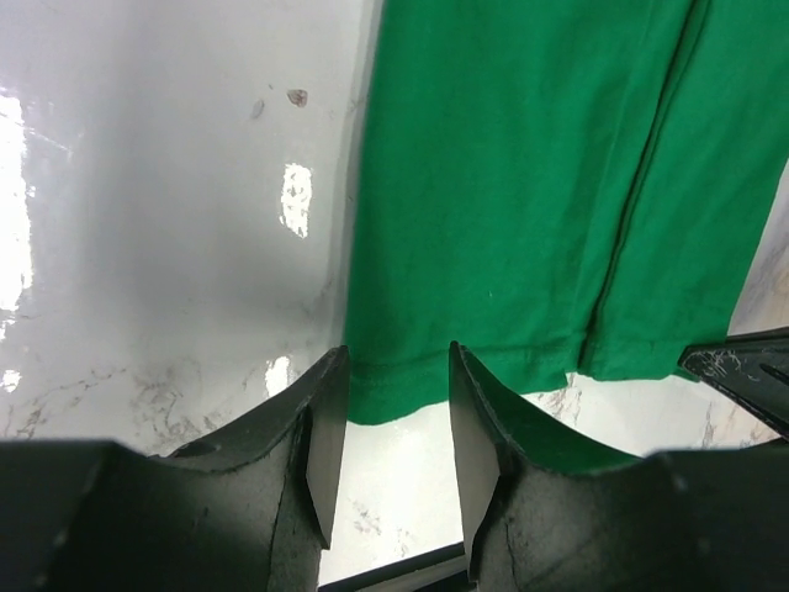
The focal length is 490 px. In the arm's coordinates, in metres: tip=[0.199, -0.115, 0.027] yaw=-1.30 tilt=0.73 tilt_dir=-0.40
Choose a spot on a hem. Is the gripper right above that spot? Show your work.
Hem: at (407, 392)
Spot straight below the gripper: (379, 344)
Offset right in the picture ≈ 0.010 m
Offset up in the picture ≈ -0.020 m
Picture right, in the arm's axes = (cos(yaw), sin(yaw)) = (cos(-1.30), sin(-1.30)) = (0.267, -0.964)
Picture up, in the arm's axes = (-sin(yaw), cos(yaw)) = (0.964, 0.267)
Move = offset right · picture right + offset up · picture up = 0.010 · (0.267, -0.964) + (-0.020) · (0.964, 0.267) = (-0.017, -0.015) m
New position = tip + move = (0.199, -0.115) + (-0.017, -0.015) = (0.182, -0.130) m
Length of the move = √((-0.017)² + (-0.015)²) = 0.023 m
Lined up (within 0.02 m)? 0.023 ≥ 0.02, so no
